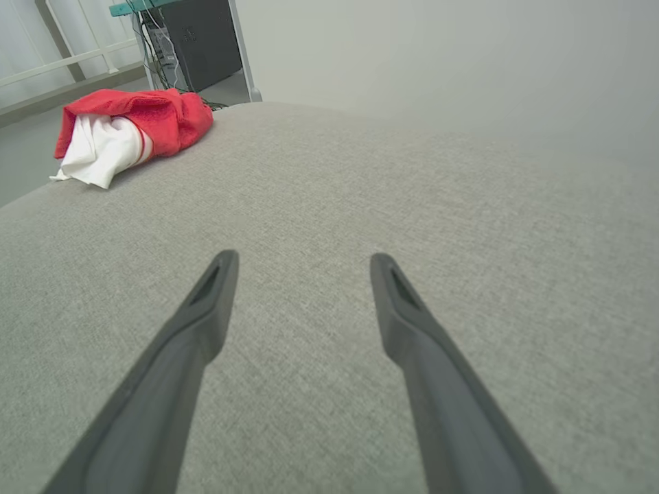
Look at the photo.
The depth of the spot at (x=455, y=232) is 214 mm.
Depth-wise, of the spot at (x=119, y=185) and the spot at (x=49, y=342), the nearer is the spot at (x=49, y=342).
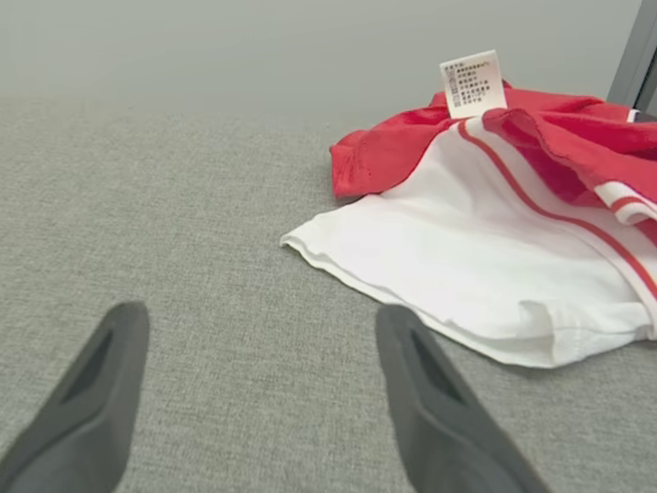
The depth of the spot at (x=32, y=281) is 232 mm.
Depth-wise, of the spot at (x=427, y=459) and the spot at (x=96, y=269), the nearer is the spot at (x=427, y=459).
